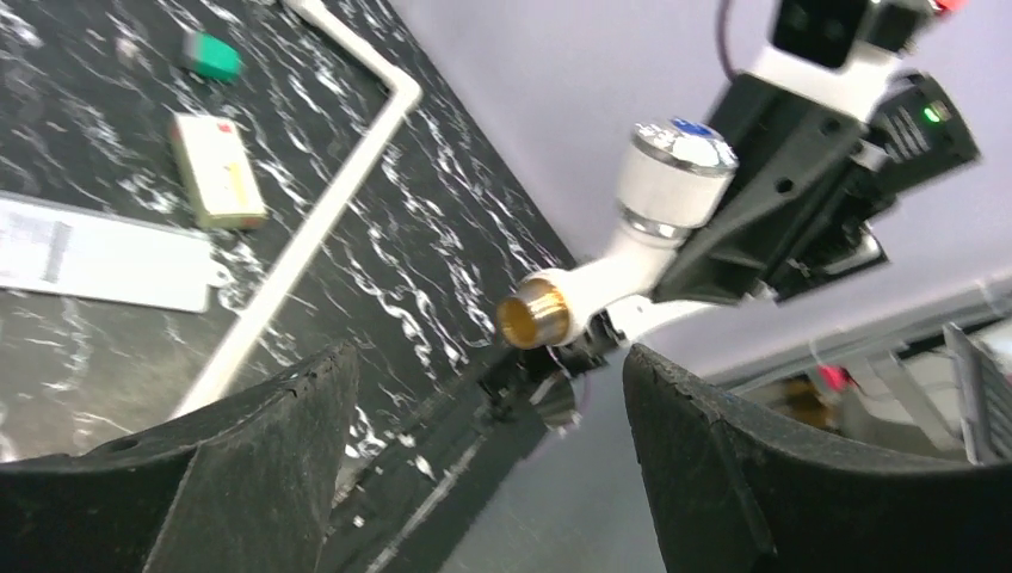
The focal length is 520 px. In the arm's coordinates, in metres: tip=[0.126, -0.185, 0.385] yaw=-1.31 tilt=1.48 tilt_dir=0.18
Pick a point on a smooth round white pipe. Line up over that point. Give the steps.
Smooth round white pipe: at (216, 379)
Where the gripper would land: (171, 519)
Gap right in the image ~ -0.004 m
Gap up in the image ~ 0.107 m
Image right, in the arm's axes = (cos(yaw), sin(yaw)) = (cos(-1.31), sin(-1.31)) = (0.258, -0.966)
Image up, in the arm's axes = (-sin(yaw), cos(yaw)) = (0.966, 0.258)
Move = gap right * image right + gap up * image up = -0.004 * (0.258, -0.966) + 0.107 * (0.966, 0.258) = (0.102, 0.031) m
Goal = tip + move = (0.126, -0.185) + (0.102, 0.031) = (0.228, -0.154) m
Length of the move = sqrt(0.102**2 + 0.031**2) = 0.107 m
Already lined up (within 0.02 m)? 0.107 >= 0.02, so no
